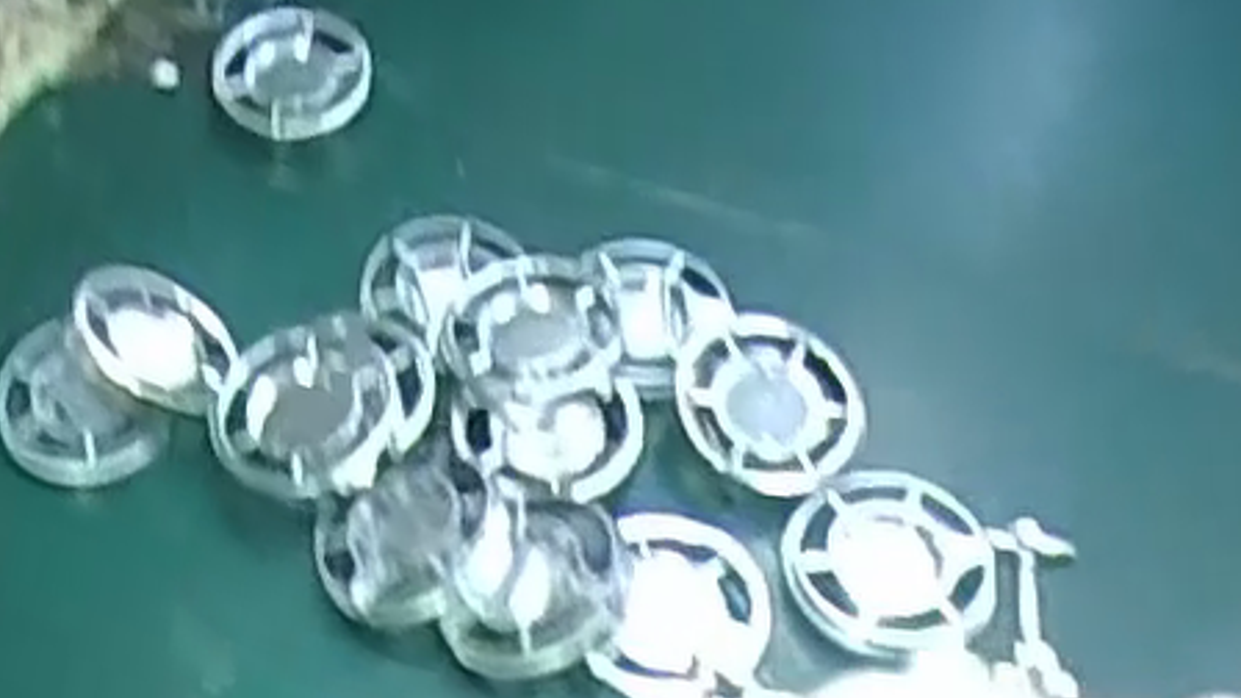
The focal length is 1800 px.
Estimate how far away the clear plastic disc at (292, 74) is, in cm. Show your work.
Opposite edges: (210, 72), (373, 72)
Real size ≈ 4.1 cm
Size in the image = 373 - 210 = 163 px
Distance from the camera = focal length · real size / size in the image = 1800 · 4.1 / 163 = 45.3 cm
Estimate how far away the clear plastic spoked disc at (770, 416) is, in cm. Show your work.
Opposite edges: (675, 404), (864, 404)
Real size ≈ 3.9 cm
Size in the image = 864 - 675 = 189 px
Distance from the camera = focal length · real size / size in the image = 1800 · 3.9 / 189 = 37.1 cm
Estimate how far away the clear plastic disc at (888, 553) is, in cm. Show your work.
Opposite edges: (779, 565), (998, 565)
Real size ≈ 4.3 cm
Size in the image = 998 - 779 = 219 px
Distance from the camera = focal length · real size / size in the image = 1800 · 4.3 / 219 = 35.3 cm
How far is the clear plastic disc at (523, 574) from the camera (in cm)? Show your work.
Opposite edges: (445, 580), (630, 580)
Real size ≈ 3.5 cm
Size in the image = 630 - 445 = 185 px
Distance from the camera = focal length · real size / size in the image = 1800 · 3.5 / 185 = 34.1 cm
